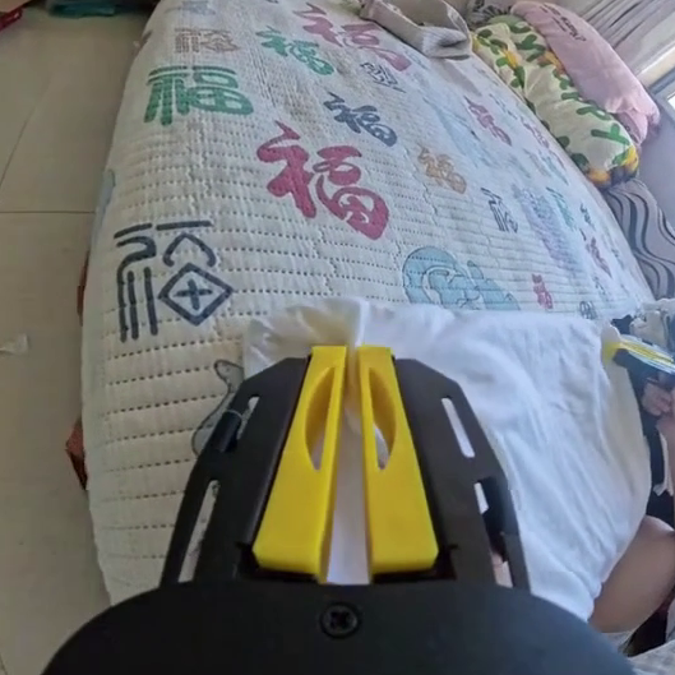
Depth reading at pixel (207,120)? (Unit: inches) Just the number.
10.2
Say the depth of pixel (458,274). (Unit: inches) Just the number.
13.6
Give me the range from the camera to pixel (56,486). (Unit: inches) Just the number.
19.2
Please report how much more distance separates the camera from pixel (346,181) than from pixel (152,350). (Unit: inches) Just the number.
5.1
Depth to pixel (60,384), please. (Unit: inches) Just the number.
21.8
